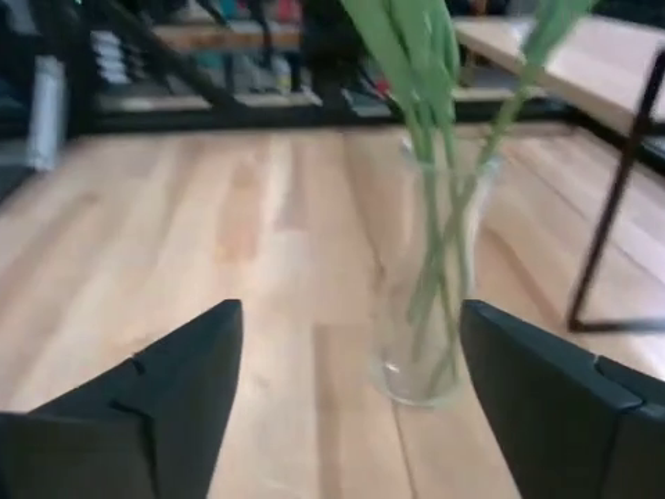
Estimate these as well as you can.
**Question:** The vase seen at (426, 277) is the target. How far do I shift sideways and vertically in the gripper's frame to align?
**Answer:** right by 4.3 cm, down by 4.0 cm

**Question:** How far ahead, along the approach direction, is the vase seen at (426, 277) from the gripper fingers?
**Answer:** approx. 11.2 cm

